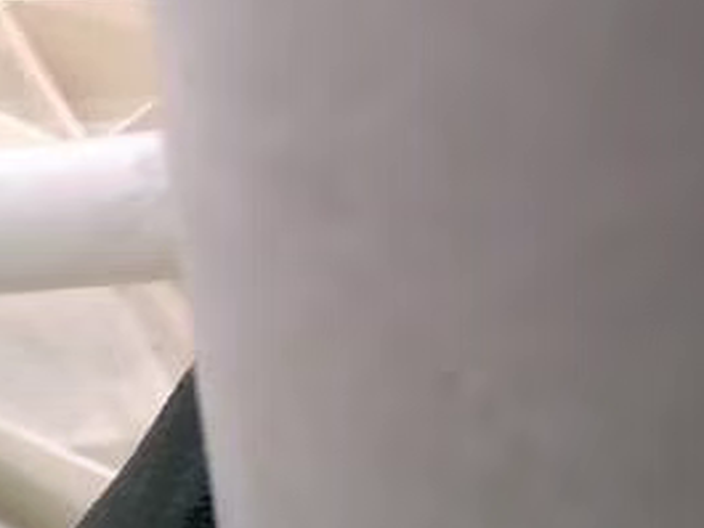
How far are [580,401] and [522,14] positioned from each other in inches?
0.92

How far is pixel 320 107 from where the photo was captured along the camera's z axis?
0.204 feet

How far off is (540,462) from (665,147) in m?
0.022

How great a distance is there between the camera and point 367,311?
6.6 cm

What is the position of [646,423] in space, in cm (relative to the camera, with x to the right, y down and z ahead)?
(1.7, 0.9, 6.3)

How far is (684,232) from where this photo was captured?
58 mm

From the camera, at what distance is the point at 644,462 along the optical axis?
0.064 meters

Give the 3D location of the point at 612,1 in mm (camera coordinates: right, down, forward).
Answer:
(14, -15, 57)

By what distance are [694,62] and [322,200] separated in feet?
0.074

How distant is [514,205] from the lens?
2.42 inches

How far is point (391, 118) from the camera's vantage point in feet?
0.202

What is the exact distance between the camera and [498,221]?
63mm

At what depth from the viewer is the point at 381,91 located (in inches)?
2.42

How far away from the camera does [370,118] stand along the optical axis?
2.43 inches

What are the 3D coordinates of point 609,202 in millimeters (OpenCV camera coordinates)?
(14, -3, 59)
